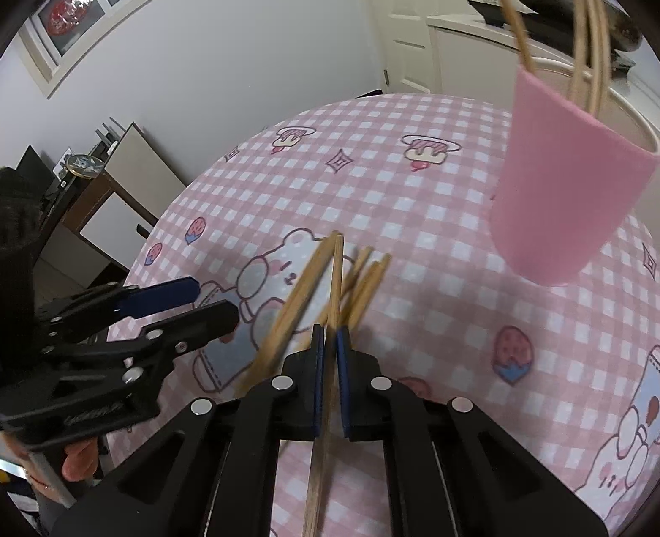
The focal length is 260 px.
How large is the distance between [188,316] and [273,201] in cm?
13.4

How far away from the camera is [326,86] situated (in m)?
1.28

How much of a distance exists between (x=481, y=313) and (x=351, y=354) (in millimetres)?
81

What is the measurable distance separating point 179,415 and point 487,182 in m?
0.22

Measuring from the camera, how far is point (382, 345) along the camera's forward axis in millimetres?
135

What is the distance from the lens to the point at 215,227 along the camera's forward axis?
0.22 metres

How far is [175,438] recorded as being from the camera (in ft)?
0.17

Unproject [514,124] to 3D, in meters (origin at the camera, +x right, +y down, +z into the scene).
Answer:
(0.084, -0.065, 0.083)

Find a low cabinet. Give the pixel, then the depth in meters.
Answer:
[131, 190], 0.730 meters

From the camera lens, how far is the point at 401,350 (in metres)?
0.13

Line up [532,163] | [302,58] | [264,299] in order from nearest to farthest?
[532,163] → [264,299] → [302,58]

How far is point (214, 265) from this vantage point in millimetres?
199

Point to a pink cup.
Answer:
(558,195)

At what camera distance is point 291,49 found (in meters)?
1.02

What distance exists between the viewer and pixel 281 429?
0.07 meters

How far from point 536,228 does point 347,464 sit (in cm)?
15.2

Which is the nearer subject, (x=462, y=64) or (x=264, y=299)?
(x=264, y=299)

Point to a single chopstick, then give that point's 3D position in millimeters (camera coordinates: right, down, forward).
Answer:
(337, 271), at (4, 2, 154)

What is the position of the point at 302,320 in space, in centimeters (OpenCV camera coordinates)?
(-1.7, 3.1, 15.5)

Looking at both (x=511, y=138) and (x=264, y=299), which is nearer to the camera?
(x=511, y=138)
